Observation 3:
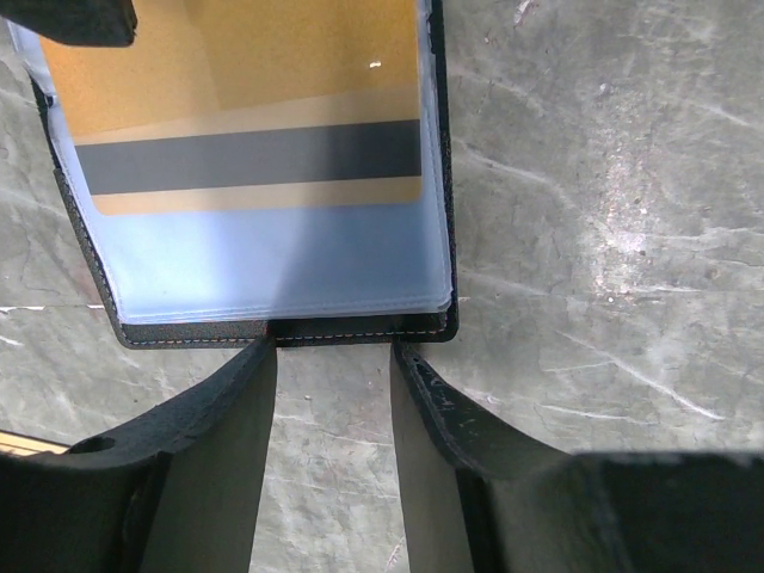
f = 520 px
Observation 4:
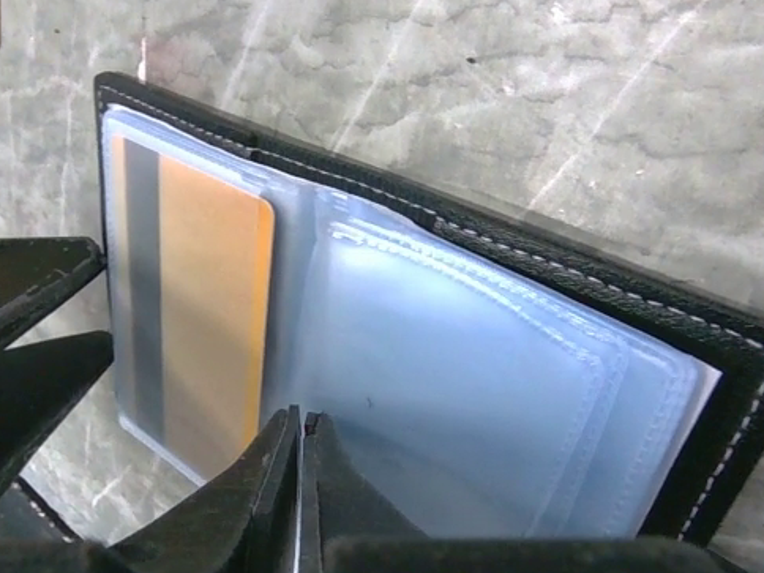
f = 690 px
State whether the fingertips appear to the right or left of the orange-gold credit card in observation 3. right
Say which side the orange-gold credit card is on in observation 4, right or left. left
